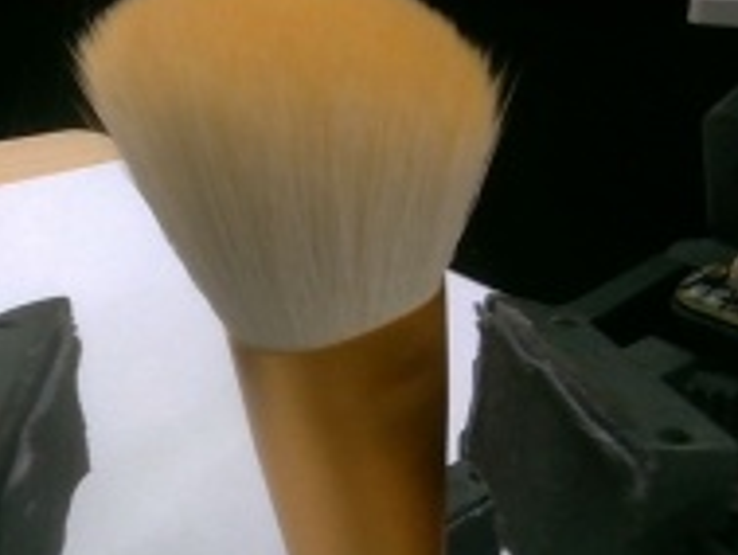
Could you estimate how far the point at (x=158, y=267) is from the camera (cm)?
44.4 cm.
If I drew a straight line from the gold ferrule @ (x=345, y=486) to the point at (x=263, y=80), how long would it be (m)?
0.041 m.
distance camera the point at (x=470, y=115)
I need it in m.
0.073 m.
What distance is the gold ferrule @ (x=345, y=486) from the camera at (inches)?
3.3 in.
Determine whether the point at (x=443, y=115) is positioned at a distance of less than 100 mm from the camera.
Yes.
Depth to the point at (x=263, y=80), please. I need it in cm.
6.4 cm.
